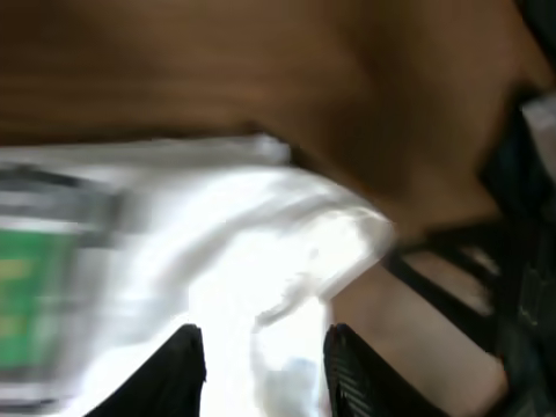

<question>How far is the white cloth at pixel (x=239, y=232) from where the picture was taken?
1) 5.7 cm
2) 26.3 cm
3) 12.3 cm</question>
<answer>2) 26.3 cm</answer>
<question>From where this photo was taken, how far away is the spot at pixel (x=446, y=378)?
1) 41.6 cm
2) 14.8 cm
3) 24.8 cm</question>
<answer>1) 41.6 cm</answer>
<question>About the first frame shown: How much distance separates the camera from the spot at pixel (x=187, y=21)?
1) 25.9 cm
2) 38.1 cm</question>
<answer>1) 25.9 cm</answer>
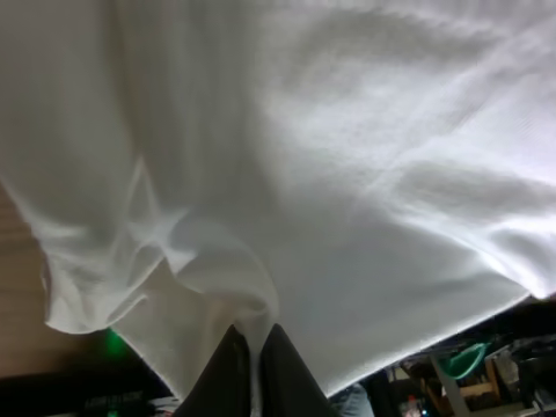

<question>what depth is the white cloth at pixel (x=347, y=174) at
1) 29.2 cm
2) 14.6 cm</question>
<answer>2) 14.6 cm</answer>
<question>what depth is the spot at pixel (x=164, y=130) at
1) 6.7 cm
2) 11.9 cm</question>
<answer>2) 11.9 cm</answer>
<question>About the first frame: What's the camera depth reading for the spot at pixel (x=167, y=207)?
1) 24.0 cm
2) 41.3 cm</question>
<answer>1) 24.0 cm</answer>
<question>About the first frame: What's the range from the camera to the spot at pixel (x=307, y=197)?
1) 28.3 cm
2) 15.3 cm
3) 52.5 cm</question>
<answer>1) 28.3 cm</answer>
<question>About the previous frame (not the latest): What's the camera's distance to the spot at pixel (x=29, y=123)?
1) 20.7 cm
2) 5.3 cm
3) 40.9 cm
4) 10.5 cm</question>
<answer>1) 20.7 cm</answer>
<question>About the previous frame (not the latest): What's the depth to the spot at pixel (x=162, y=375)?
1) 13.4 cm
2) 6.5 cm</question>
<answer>2) 6.5 cm</answer>
